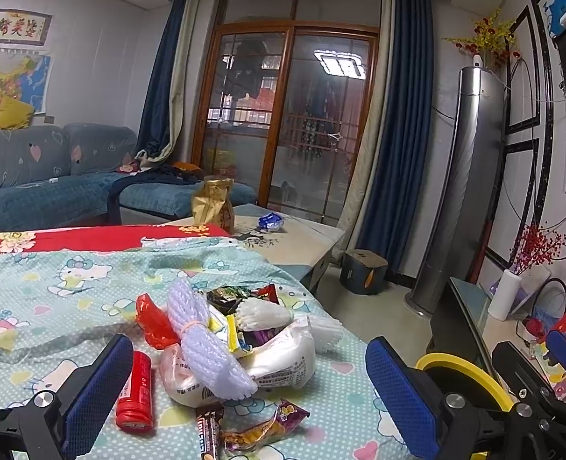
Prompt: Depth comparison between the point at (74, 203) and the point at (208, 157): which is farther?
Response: The point at (208, 157).

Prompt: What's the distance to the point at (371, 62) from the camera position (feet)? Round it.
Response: 7 feet.

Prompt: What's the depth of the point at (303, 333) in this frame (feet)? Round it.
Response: 1 foot.

